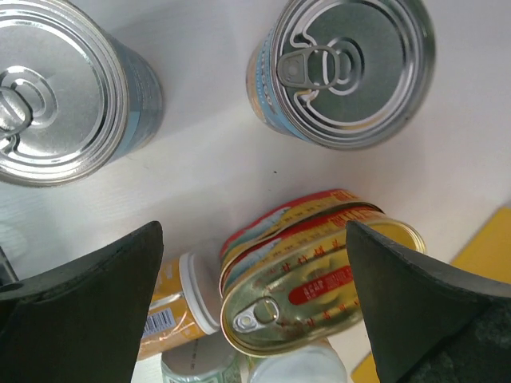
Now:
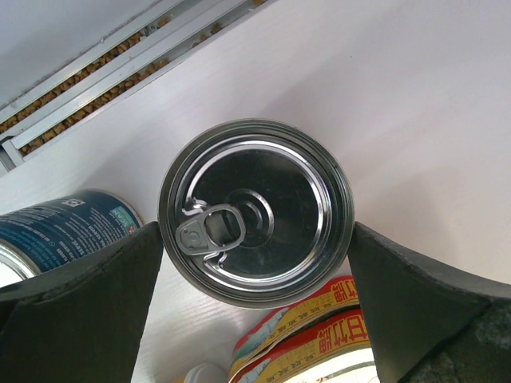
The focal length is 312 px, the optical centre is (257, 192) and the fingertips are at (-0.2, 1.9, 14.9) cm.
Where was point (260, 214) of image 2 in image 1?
[354, 64]
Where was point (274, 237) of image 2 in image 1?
[359, 88]
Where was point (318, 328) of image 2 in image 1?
[328, 216]
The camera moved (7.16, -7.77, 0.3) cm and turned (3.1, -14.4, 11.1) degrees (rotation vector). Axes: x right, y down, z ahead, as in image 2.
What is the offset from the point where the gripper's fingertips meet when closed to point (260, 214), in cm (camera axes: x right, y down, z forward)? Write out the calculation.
Match in image 1: (354, 64)
Lens distortion: small
Corrected for the turn = (354, 64) rotated by (-3.1, 14.4, -11.1) degrees = (416, 45)
Shift in y = 45 − 214 = -169 px
Pixels from centre = 45 − 192 = -147 px
Depth = (focal length × move down − pixels from centre × move ahead) / shift = (312 × (-7.77) − (-147) × 0.3) / (-169) = (-2424.24 − (-44.1)) / (-169) = -2380.14 / (-169) = 14.1 cm
Right of the camera = (x − centre x) × depth / focal length = (260 − 257) × 14.1 / 312 = 0.1 cm
Down from the camera = (y − centre y) × depth / focal length = (214 − 192) × 14.1 / 312 = 1.0 cm
Offset = (right, down, depth) − fingertips = (0.1, 1.0, 14.1) − (-0.2, 1.9, 14.9) = (0.3, -0.9, -0.8) cm
If I closed now, would that point be between the fingertips? maybe
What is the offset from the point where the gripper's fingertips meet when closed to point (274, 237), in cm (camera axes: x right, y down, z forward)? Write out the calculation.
Match in image 1: (359, 88)
Lens distortion: small
Corrected for the turn = (359, 88) rotated by (-3.1, 14.4, -11.1) degrees = (428, 68)
Shift in y = 68 − 237 = -169 px
Pixels from centre = 68 − 192 = -124 px
Depth = (focal length × move down − pixels from centre × move ahead) / shift = (312 × (-7.77) − (-124) × 0.3) / (-169) = (-2424.24 − (-37.2)) / (-169) = -2387.04 / (-169) = 14.1 cm
Right of the camera = (x − centre x) × depth / focal length = (274 − 257) × 14.1 / 312 = 0.8 cm
Down from the camera = (y − centre y) × depth / focal length = (237 − 192) × 14.1 / 312 = 2.0 cm
Offset = (right, down, depth) − fingertips = (0.8, 2.0, 14.1) − (-0.2, 1.9, 14.9) = (1.0, 0.1, -0.8) cm
If I closed now, would that point be between the fingertips? yes
